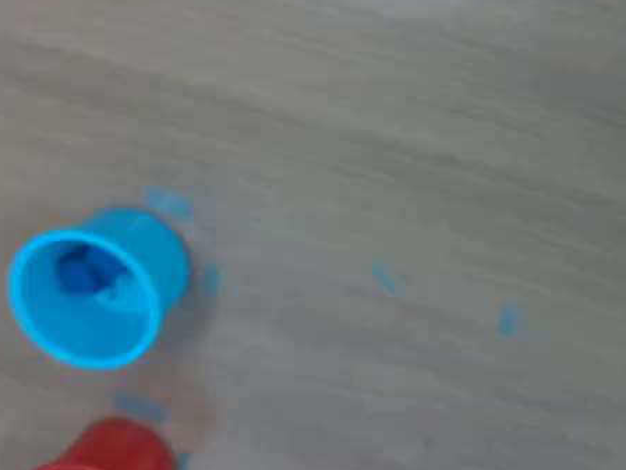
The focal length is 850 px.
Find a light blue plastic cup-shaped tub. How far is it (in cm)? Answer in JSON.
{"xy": [94, 331], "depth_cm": 60.4}
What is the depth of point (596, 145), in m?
0.55
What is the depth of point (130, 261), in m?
0.54
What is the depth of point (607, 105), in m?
0.54
